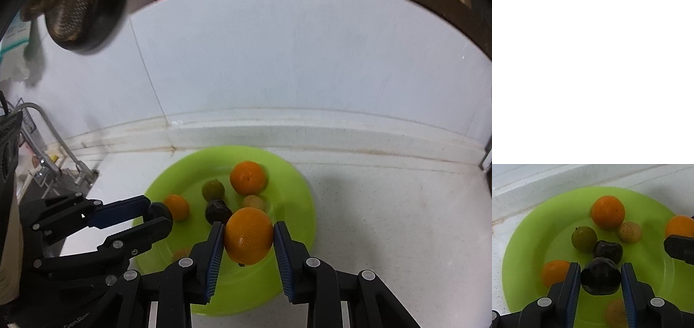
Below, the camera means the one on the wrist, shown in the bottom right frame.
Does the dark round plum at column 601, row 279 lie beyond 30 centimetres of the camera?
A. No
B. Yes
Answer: A. No
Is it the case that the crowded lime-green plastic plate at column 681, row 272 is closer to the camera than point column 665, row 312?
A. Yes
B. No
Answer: B. No
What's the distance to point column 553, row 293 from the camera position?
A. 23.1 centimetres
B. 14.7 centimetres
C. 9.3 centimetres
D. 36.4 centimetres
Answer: C. 9.3 centimetres
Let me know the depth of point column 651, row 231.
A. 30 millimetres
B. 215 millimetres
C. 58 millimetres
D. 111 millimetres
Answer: B. 215 millimetres
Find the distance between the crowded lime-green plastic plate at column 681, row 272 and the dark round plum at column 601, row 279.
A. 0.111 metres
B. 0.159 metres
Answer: A. 0.111 metres
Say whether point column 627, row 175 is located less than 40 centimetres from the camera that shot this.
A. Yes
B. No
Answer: A. Yes
